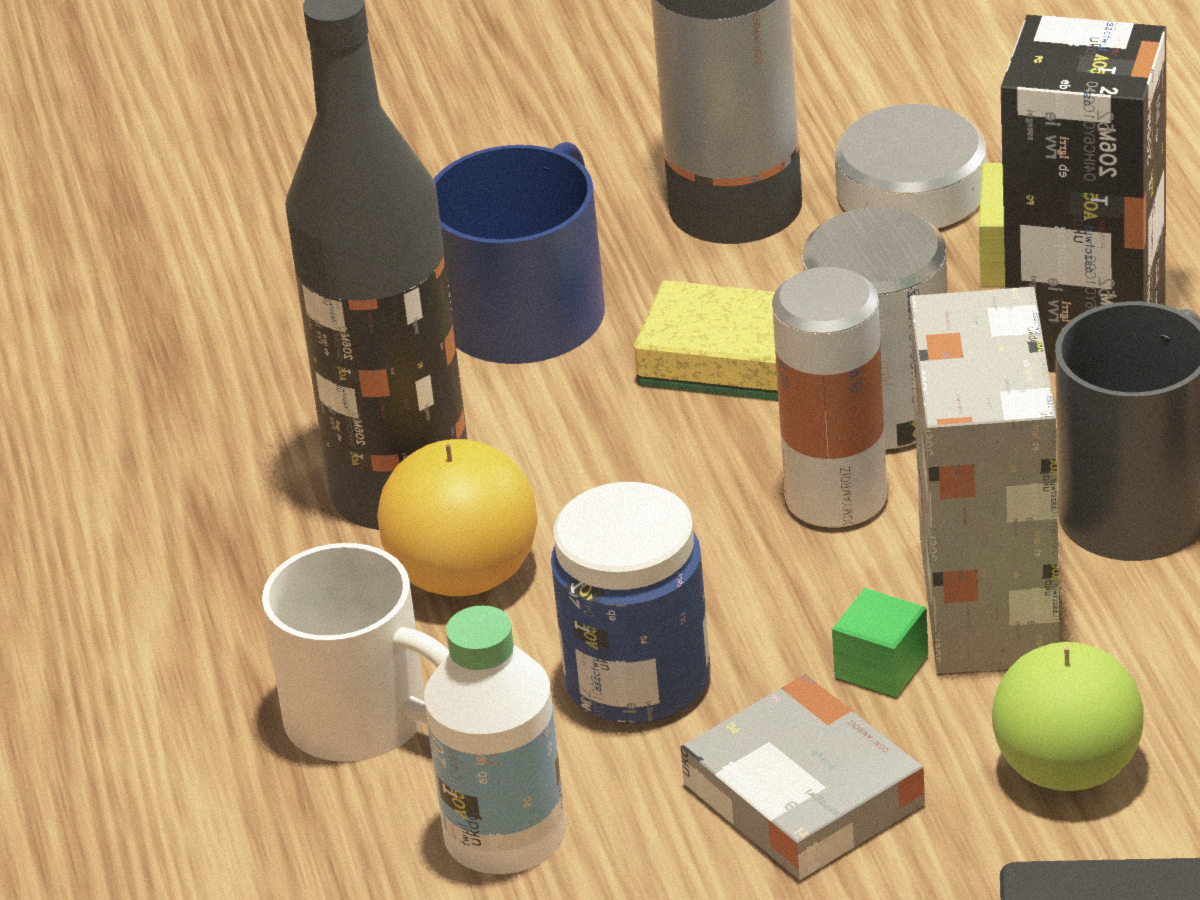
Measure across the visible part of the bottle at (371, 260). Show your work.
Actual span ≈ 7.5 cm
Edge pixels: (295, 270), (443, 251)
Span in pixels = √((443 - 295)² + (270 - 251)²) = 149 px
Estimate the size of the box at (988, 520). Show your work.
Actual span ≈ 18.7 cm
Edge pixels: (979, 291), (995, 670)
Span in pixels = √((995 - 979)² + (670 - 291)²) = 379 px
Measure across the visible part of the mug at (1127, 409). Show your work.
Actual span ≈ 13.0 cm
Edge pixels: (1127, 302), (1127, 560)
Span in pixels = 560 - 302 = 258 px
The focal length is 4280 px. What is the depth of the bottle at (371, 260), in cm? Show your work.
Distance from the camera = focal length · actual span / span in pixels = 4280 · 7.5 / 149 = 215.4 cm
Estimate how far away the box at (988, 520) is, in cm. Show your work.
Distance from the camera = focal length · actual span / span in pixels = 4280 · 18.7 / 379 = 211.2 cm
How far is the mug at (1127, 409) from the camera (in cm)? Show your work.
Distance from the camera = focal length · actual span / span in pixels = 4280 · 13.0 / 258 = 215.7 cm
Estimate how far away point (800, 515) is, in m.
2.199
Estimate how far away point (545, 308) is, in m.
2.309
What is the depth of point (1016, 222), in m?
2.229
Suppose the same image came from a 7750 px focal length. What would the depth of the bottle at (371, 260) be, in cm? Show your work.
Distance from the camera = focal length · actual span / span in pixels = 7750 · 7.5 / 149 = 390.1 cm
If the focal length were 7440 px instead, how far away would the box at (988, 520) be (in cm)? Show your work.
Distance from the camera = focal length · actual span / span in pixels = 7440 · 18.7 / 379 = 367.1 cm
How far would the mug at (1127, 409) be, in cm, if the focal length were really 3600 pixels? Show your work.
Distance from the camera = focal length · actual span / span in pixels = 3600 · 13.0 / 258 = 181.4 cm
